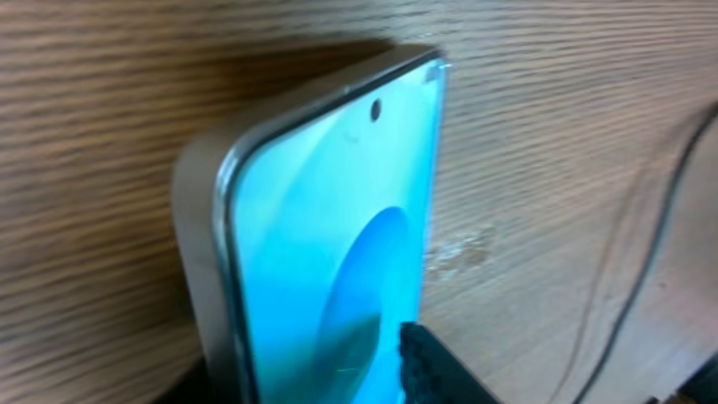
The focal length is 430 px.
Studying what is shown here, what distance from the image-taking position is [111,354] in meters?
0.087

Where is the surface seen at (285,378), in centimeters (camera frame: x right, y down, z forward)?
(-1.3, 3.0, 7.2)

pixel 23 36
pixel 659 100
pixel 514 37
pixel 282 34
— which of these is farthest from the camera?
pixel 659 100

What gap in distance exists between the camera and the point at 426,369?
7.9 cm

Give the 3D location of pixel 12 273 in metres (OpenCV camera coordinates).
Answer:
(-0.060, 0.012, 0.070)

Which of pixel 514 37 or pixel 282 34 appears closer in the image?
pixel 282 34

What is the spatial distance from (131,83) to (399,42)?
5.7 cm

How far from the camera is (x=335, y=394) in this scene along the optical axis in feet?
0.296

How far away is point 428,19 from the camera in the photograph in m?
0.097

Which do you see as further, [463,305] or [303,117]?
[463,305]

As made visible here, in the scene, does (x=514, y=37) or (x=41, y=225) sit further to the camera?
(x=514, y=37)

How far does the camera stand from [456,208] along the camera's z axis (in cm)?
13.3

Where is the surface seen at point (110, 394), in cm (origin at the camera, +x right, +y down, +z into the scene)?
(-5.5, 4.2, 9.1)

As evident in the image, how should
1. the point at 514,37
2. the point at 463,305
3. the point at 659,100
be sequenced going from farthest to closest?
the point at 659,100, the point at 463,305, the point at 514,37

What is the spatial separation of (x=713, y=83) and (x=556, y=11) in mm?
141

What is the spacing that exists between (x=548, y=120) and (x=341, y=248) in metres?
0.098

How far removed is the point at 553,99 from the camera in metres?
0.139

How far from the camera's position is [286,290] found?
0.218 feet

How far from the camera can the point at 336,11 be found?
8.4 cm

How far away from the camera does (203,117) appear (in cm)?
7.8

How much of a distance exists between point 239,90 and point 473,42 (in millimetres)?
62

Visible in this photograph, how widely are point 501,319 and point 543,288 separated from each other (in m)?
0.027

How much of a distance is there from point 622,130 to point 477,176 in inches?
3.30
